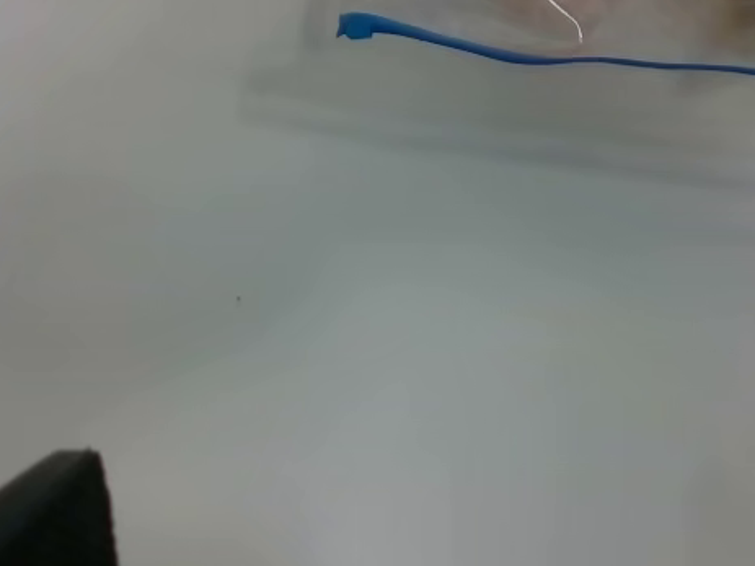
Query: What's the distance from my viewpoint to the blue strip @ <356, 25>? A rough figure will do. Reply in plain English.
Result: Approximately 53 centimeters.
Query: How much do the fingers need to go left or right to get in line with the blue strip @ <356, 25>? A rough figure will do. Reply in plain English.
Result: Close to 5 centimeters to the left.
